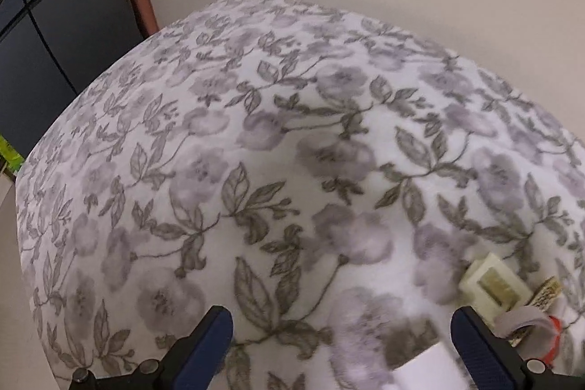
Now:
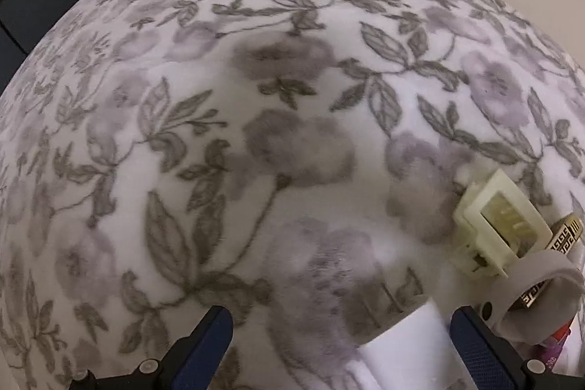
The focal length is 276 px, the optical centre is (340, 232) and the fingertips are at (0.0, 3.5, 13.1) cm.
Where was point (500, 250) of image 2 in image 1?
[492, 308]
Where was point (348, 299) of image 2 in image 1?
[386, 342]
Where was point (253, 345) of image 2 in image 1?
[317, 372]
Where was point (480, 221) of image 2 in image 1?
[477, 289]
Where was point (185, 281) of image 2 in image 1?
[268, 325]
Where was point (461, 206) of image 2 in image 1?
[465, 277]
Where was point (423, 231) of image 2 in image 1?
[438, 296]
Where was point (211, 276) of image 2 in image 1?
[290, 323]
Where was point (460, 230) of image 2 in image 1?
[464, 295]
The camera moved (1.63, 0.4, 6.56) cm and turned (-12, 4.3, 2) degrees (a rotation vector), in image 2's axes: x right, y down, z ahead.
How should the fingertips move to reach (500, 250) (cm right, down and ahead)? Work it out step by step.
Match in image 1: (492, 308)
Lens distortion: too large to triangulate
Depth by eye ~ 11.9 cm
Right of the camera ~ 7.9 cm
Down from the camera ~ 0.9 cm
From the fingertips = (right, down, depth) - fingertips = (7.9, 0.9, 11.9) - (0.0, 3.5, 13.1) = (7.9, -2.6, -1.2) cm
Would closing now pinch that exact spot? no
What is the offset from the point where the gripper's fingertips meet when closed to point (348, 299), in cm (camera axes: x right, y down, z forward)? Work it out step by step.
Match in image 1: (386, 342)
Lens distortion: too large to triangulate
Depth by eye ~ 13.1 cm
Right of the camera = (x - centre x) * depth / focal length = (348 - 340) * 13.1 / 276 = 0.4 cm
Down from the camera = (y - centre y) * depth / focal length = (299 - 232) * 13.1 / 276 = 3.2 cm
From the fingertips = (right, down, depth) - fingertips = (0.4, 3.2, 13.1) - (0.0, 3.5, 13.1) = (0.4, -0.3, 0.0) cm
Would closing now pinch that exact spot? yes
